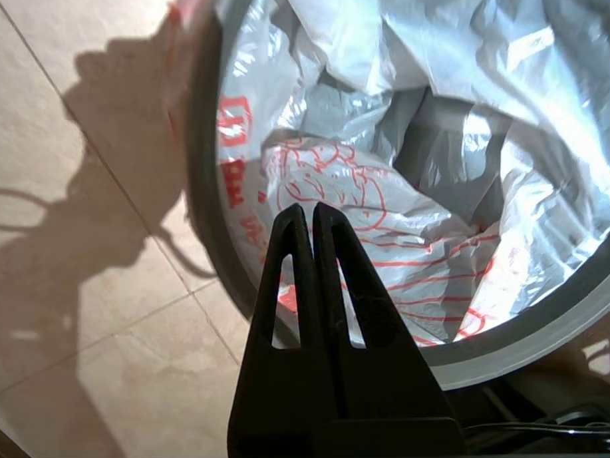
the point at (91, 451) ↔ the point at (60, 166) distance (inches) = 16
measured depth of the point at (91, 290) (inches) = 19
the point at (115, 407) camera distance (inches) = 21
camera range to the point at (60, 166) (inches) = 17
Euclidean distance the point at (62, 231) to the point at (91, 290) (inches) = 3
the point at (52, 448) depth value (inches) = 21
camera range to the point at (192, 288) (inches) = 20
